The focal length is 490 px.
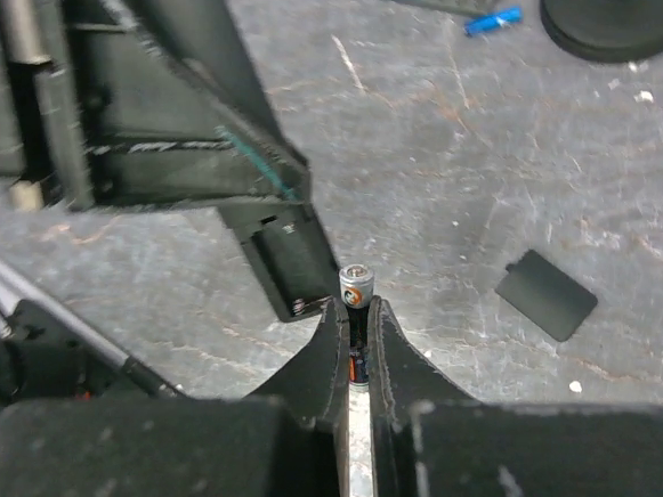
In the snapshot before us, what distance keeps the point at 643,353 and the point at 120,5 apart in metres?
0.324

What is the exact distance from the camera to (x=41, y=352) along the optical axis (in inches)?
16.59

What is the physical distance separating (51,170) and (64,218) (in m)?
0.393

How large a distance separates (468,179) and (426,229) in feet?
0.159

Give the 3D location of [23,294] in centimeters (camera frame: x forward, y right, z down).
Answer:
(51.9, -31.1, 4.7)

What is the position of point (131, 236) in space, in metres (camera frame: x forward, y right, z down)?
(0.480, -0.188, -0.011)

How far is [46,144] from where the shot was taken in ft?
0.556

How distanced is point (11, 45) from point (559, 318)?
308 mm

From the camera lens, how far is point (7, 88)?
0.155 m

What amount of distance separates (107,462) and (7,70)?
16.1 centimetres

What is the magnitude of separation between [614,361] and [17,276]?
55.4 centimetres

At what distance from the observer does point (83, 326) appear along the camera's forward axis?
1.570 ft

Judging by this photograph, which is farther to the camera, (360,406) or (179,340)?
(179,340)

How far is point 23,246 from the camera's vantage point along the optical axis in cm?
53.7

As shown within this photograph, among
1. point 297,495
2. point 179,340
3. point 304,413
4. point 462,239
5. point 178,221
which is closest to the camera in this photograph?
point 297,495

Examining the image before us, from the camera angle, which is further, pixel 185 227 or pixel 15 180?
pixel 185 227

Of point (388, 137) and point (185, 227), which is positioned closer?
point (388, 137)

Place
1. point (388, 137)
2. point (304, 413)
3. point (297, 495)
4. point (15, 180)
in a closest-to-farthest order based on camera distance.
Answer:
point (297, 495) → point (304, 413) → point (15, 180) → point (388, 137)

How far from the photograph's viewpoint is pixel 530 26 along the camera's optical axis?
36.7cm

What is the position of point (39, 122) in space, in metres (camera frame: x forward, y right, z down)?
(0.166, -0.095, -0.041)

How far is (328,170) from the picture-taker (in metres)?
0.410

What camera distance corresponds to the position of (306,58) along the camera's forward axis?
1.459 feet

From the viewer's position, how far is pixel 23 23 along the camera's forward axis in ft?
0.498
